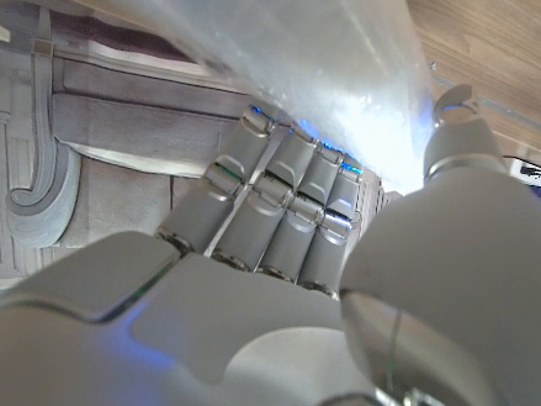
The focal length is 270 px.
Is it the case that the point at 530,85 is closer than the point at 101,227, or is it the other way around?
the point at 530,85

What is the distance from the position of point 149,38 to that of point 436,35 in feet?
1.671

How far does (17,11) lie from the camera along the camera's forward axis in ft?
1.727

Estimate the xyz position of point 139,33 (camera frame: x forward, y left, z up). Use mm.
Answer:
(560, 233, 287)

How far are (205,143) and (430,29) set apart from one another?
46.2cm

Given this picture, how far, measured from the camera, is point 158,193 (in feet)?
2.040

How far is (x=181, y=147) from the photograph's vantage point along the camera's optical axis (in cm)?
60.6

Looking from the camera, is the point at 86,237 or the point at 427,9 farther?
the point at 86,237

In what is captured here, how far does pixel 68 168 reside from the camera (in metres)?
0.569

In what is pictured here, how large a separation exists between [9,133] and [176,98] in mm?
264

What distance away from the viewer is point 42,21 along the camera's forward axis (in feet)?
1.736

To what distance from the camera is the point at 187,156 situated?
609 mm

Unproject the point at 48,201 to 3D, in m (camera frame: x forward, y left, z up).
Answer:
(0.570, 0.390, 0.001)

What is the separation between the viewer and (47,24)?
0.529 meters

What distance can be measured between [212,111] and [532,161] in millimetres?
795

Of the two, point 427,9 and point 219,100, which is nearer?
point 427,9

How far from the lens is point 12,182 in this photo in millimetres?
550

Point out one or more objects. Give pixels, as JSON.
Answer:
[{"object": "plastic wrap", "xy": [314, 53]}]
